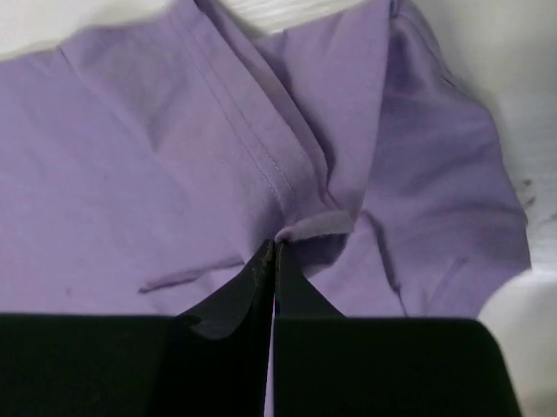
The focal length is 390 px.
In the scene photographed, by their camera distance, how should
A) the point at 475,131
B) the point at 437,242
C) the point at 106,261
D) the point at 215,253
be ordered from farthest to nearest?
the point at 106,261, the point at 215,253, the point at 437,242, the point at 475,131

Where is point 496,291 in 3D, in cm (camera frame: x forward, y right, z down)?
(21.1, 12.1, 4.6)

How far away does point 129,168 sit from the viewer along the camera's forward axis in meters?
0.270

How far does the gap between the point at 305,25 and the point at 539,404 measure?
25.8cm

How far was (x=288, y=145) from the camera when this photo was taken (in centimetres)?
20.8

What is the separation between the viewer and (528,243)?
197mm

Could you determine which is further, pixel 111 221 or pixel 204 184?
pixel 111 221

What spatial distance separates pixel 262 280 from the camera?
4.15 inches

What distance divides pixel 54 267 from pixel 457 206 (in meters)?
0.321

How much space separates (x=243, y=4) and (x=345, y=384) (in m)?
0.213

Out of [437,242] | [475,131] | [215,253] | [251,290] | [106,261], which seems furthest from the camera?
[106,261]

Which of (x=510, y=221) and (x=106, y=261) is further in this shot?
(x=106, y=261)

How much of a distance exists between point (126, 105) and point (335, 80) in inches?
5.16

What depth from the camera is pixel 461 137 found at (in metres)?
0.187

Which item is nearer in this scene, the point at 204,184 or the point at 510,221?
the point at 510,221

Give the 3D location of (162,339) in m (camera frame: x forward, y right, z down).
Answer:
(0.034, -0.010, 0.011)

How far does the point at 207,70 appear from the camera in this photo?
0.713 ft

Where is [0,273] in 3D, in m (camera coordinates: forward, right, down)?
(0.369, -0.259, 0.060)

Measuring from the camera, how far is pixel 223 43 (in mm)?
210

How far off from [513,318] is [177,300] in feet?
0.745

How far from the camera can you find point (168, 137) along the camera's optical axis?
9.42 inches

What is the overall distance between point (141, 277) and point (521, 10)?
29.1 cm

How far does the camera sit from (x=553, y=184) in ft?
0.602
